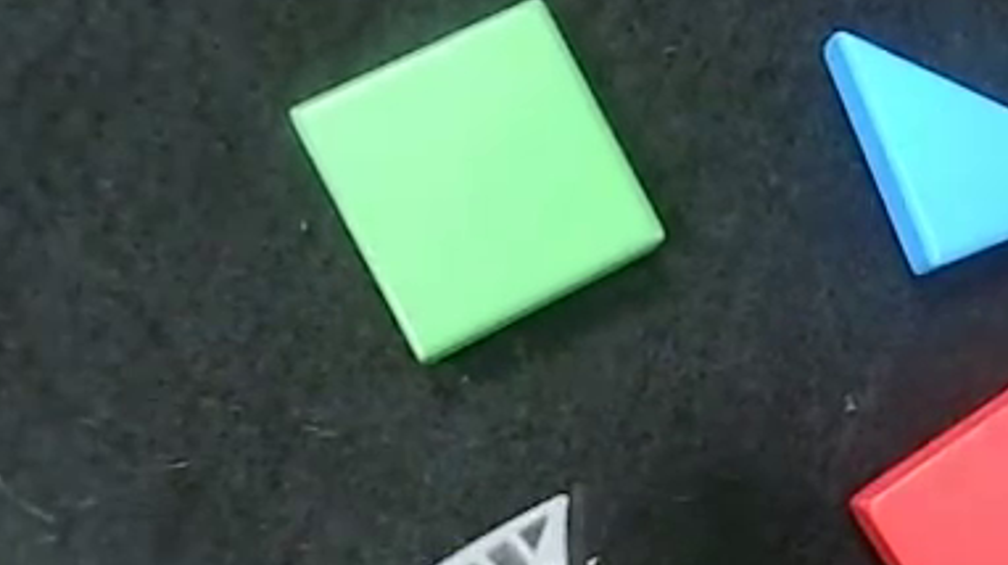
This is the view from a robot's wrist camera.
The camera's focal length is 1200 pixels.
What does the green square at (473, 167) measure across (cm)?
3.5 cm
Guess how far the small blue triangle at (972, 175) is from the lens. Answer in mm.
160 mm
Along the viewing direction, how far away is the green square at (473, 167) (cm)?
15.0 cm
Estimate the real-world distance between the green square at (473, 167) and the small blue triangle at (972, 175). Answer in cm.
6.6 cm
